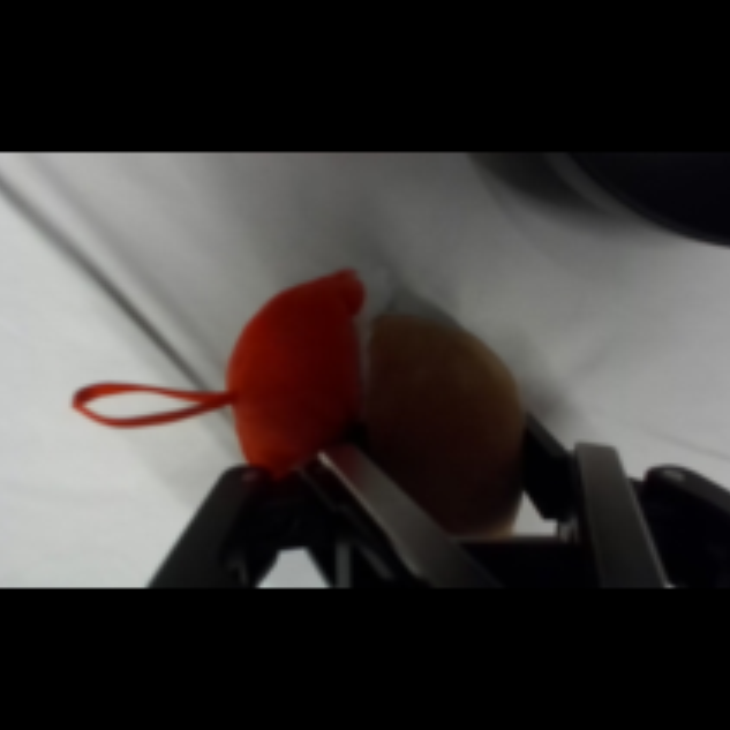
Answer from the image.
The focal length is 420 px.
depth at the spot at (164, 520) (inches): 8.2
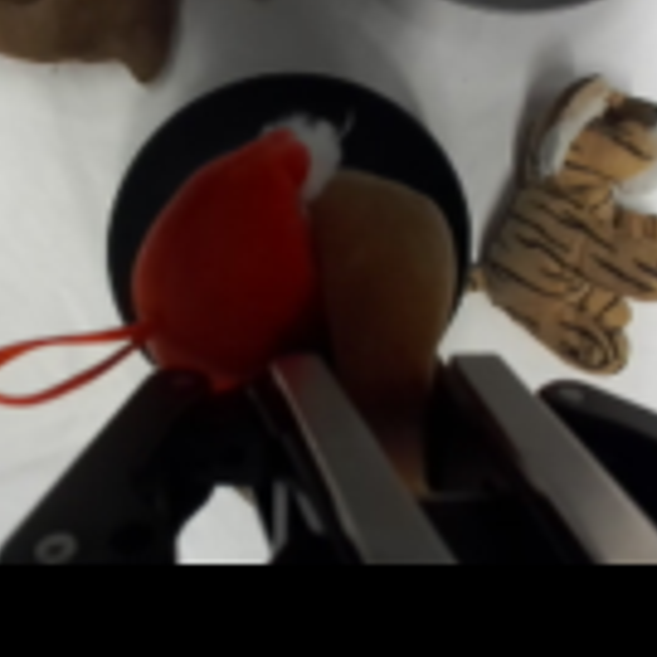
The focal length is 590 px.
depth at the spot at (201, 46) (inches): 11.5
